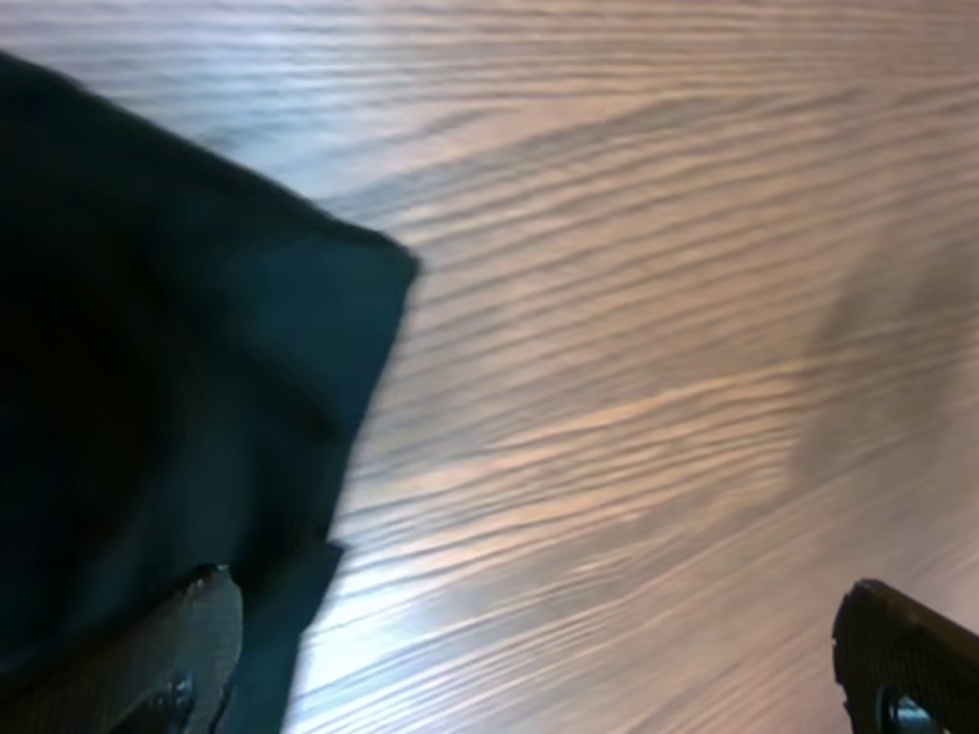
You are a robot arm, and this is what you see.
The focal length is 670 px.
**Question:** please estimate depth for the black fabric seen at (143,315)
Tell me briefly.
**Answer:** Close to 0.191 m.

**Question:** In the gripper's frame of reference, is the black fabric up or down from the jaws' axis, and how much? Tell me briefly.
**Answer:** Move 0.002 m up.

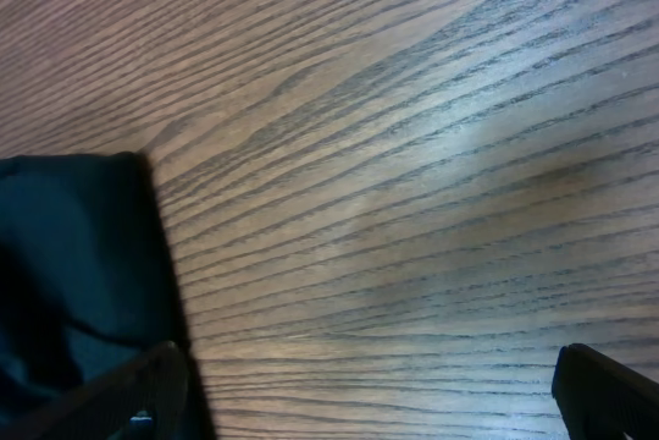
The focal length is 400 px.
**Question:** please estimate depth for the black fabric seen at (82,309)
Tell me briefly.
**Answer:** Close to 0.200 m.

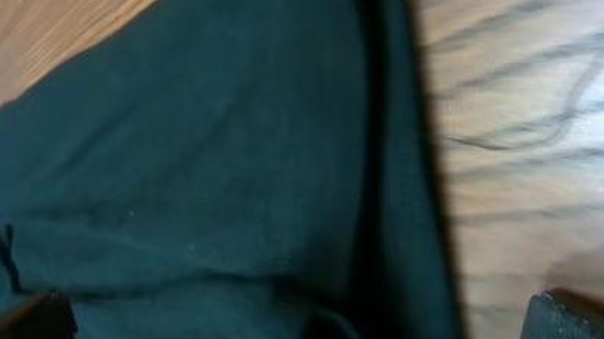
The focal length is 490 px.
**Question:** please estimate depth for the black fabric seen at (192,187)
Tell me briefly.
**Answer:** Close to 0.184 m.

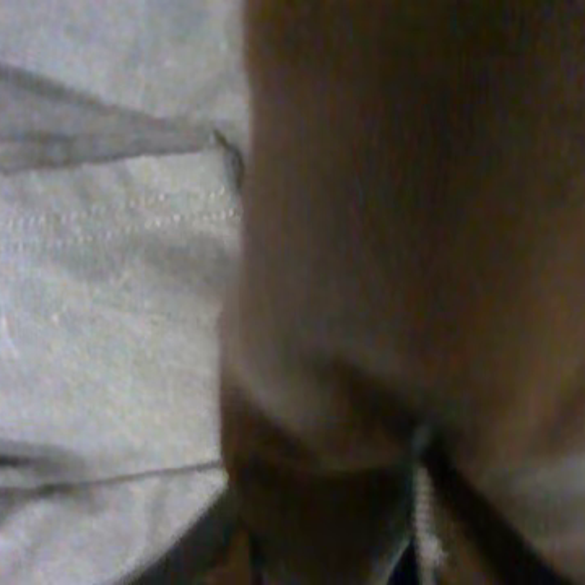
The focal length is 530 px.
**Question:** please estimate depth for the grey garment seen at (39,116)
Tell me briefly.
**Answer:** Close to 0.146 m.

